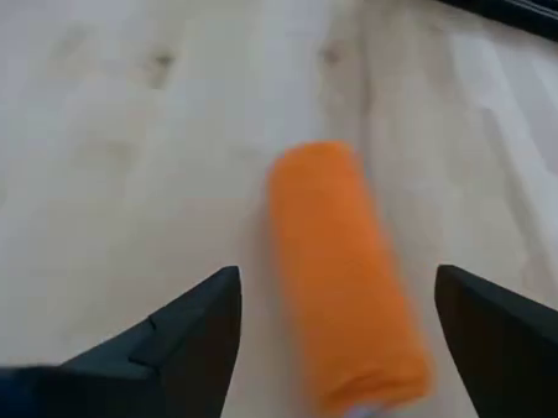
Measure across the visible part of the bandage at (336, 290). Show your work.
Actual span ≈ 10.8 cm
Opposite edges: (286, 153), (379, 408)
Span in pixels = √((379 - 286)² + (408 - 153)²) = 271 px
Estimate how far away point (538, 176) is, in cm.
27.9
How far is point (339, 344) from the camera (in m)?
0.13
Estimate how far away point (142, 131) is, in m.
0.20
